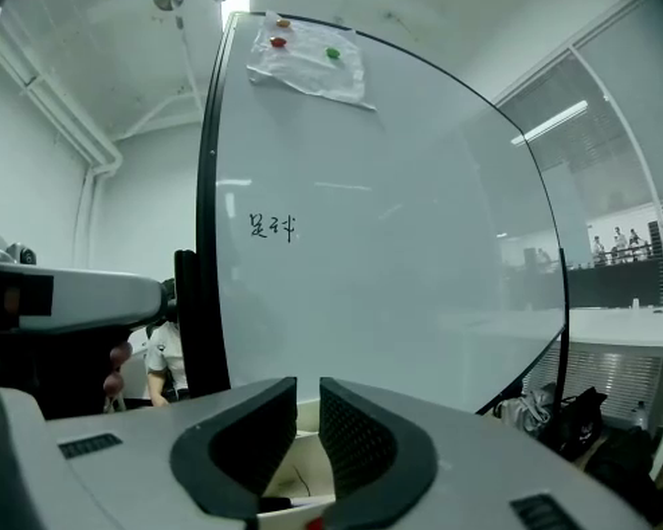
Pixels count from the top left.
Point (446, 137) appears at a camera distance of 37.7 cm.
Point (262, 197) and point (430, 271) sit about 24.0 cm from each other.
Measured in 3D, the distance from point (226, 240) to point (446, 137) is 47.0 cm.
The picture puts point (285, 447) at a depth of 8.3 cm.
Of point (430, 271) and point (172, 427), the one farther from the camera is point (430, 271).
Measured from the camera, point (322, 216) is 22.8 cm away.
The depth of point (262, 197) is 20.5 cm.
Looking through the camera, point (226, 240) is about 18.3 cm away.
